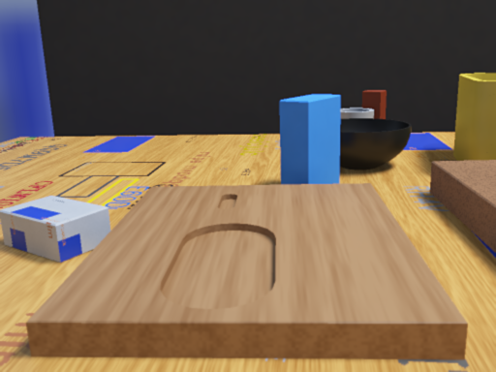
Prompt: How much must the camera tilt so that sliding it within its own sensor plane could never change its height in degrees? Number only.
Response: 75

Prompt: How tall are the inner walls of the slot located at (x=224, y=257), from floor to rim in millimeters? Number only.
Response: 4

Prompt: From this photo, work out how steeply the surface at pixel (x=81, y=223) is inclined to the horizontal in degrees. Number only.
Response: 89

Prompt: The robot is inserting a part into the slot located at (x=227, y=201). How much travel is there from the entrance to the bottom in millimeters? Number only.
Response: 4

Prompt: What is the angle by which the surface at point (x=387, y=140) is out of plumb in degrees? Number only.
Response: 8

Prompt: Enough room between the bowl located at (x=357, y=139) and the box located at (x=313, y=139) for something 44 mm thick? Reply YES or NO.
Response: NO

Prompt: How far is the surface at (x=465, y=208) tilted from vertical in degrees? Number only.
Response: 0

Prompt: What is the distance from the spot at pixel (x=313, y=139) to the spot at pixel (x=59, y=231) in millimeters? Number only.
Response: 178

